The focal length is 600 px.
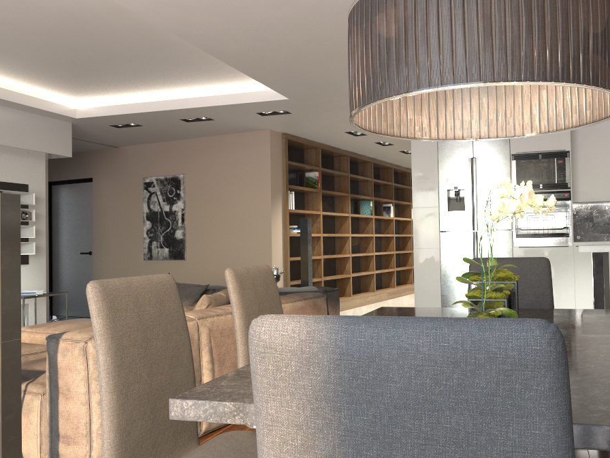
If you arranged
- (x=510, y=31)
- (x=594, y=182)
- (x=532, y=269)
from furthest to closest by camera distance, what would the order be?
1. (x=594, y=182)
2. (x=532, y=269)
3. (x=510, y=31)

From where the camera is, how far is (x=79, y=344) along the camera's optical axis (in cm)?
274

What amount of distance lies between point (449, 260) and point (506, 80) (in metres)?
6.07

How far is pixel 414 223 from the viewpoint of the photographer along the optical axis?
7.40m

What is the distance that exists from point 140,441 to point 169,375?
0.65 feet

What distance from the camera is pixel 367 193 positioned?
10339 millimetres

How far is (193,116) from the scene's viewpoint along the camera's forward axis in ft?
22.7

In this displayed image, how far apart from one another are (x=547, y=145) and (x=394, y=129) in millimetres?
5523

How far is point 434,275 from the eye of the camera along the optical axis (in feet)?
23.9

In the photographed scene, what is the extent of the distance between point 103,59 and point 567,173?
506cm

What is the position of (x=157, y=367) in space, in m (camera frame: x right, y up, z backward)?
(-0.41, -0.39, -1.72)

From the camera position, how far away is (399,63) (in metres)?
1.47

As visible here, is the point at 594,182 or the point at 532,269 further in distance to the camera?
the point at 594,182

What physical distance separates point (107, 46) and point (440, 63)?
429 centimetres

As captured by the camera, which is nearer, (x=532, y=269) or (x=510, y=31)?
(x=510, y=31)

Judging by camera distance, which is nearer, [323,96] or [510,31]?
[510,31]

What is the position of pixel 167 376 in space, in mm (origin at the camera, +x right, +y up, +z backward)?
(-387, -419, -1758)

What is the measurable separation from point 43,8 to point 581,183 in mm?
5789

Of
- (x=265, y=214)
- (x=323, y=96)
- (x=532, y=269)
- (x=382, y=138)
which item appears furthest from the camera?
(x=382, y=138)

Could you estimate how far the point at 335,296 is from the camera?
4718 mm

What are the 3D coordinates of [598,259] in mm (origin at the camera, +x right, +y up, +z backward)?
(1814, -188, -3542)

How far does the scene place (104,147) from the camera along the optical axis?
29.8 ft

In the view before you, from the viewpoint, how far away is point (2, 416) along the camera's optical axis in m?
2.45
